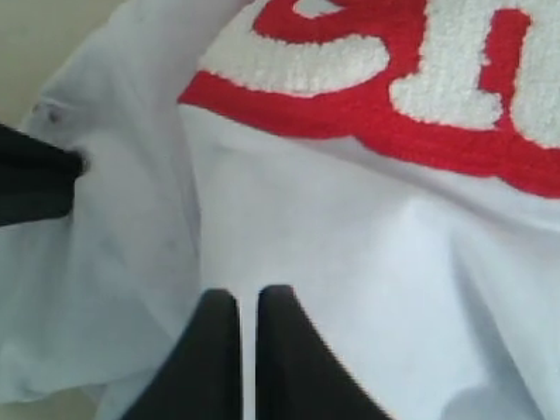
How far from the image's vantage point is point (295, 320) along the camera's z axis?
10.5 centimetres

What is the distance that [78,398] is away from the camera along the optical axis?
0.28 metres

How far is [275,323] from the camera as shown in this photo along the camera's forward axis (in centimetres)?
10.3

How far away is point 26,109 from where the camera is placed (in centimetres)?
29.0

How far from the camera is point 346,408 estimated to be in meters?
0.08

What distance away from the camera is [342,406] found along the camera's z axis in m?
0.08

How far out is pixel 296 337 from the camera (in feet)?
0.33
